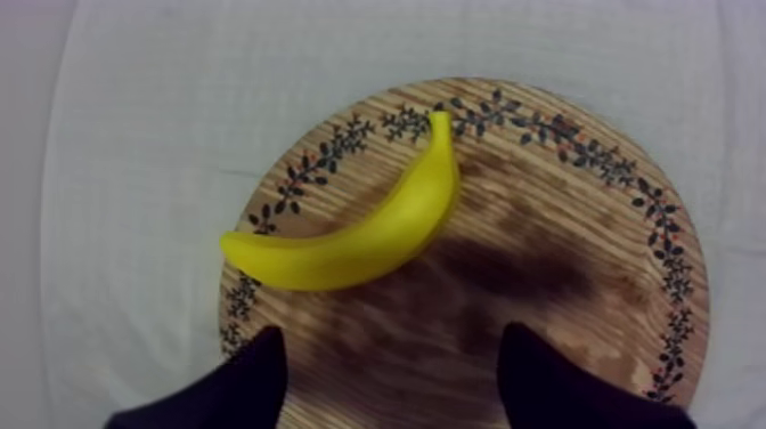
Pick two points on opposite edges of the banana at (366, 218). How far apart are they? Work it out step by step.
Real span ~ 14.3 cm
Edges: (260, 280), (456, 166)
Span in pixels = sqrt((456 - 260)**2 + (280 - 166)**2) = 227 px
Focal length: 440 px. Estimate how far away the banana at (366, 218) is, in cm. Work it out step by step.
Distance from the camera = focal length * real span / span in pixels = 440 * 14.3 / 227 = 27.7 cm
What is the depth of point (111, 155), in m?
0.35
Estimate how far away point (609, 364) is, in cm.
24.7
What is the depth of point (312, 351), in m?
0.30
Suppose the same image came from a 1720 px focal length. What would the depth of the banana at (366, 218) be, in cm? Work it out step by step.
Distance from the camera = focal length * real span / span in pixels = 1720 * 14.3 / 227 = 108.4 cm
